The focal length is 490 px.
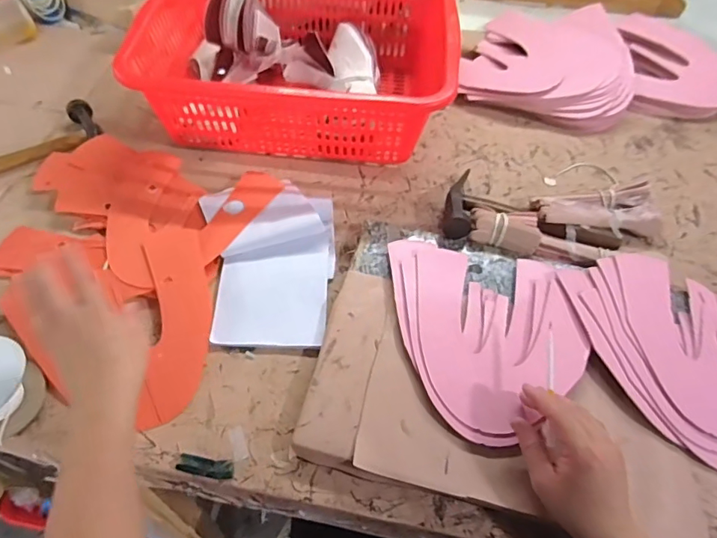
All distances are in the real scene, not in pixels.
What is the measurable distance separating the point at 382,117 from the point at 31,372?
0.482 metres

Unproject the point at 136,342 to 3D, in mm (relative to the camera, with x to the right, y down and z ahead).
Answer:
(-194, 65, 416)

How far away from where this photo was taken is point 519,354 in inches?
19.89

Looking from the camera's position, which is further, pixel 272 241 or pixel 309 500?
pixel 272 241

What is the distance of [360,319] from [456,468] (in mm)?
178

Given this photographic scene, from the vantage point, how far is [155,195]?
62.4 centimetres

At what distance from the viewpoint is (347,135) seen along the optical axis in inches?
25.62

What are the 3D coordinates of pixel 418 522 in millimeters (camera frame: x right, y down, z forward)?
(53, 230, 434)

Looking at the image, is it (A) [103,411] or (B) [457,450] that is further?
(B) [457,450]

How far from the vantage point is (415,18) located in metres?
0.787

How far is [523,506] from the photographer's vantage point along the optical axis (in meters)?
0.423

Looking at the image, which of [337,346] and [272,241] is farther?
[272,241]

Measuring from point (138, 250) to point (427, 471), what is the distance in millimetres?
406

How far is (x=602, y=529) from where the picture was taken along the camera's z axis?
382mm

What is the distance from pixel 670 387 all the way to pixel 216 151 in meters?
0.620

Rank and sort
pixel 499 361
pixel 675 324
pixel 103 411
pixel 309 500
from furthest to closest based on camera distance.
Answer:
1. pixel 675 324
2. pixel 499 361
3. pixel 309 500
4. pixel 103 411

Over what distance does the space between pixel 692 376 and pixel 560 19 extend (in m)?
0.623

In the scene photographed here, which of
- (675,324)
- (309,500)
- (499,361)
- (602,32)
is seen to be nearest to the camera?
(309,500)

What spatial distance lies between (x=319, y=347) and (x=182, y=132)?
364 mm

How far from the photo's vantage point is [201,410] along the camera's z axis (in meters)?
0.478

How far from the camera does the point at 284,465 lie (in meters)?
0.454

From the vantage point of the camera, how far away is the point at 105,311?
0.412 metres

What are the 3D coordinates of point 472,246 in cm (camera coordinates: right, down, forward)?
(13.8, -2.5, 61.2)
